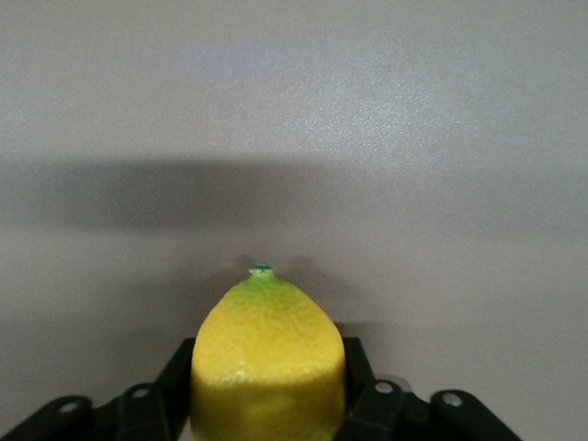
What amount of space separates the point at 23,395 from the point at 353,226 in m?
0.172

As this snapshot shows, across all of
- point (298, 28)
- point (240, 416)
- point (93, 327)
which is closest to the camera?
point (240, 416)

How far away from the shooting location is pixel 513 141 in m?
0.148

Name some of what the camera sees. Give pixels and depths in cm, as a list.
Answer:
- lemon (267, 332): 11.9 cm

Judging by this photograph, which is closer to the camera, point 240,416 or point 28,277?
point 240,416

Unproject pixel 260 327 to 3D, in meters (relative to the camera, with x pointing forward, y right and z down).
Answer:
(0.120, -0.012, 0.036)

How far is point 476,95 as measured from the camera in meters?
0.144

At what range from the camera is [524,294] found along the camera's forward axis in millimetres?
160

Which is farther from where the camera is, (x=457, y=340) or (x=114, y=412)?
(x=457, y=340)

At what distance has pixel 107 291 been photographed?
15.7 centimetres

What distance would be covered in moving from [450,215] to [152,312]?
0.138 meters

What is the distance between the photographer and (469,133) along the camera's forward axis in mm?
147

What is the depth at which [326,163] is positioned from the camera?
0.148 meters

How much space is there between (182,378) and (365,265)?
3.37 inches

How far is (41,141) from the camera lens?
0.474 feet

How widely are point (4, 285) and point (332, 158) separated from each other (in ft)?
0.504

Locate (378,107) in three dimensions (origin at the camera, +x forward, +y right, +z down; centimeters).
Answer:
(14.4, 3.3, -4.7)

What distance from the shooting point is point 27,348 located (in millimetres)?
161
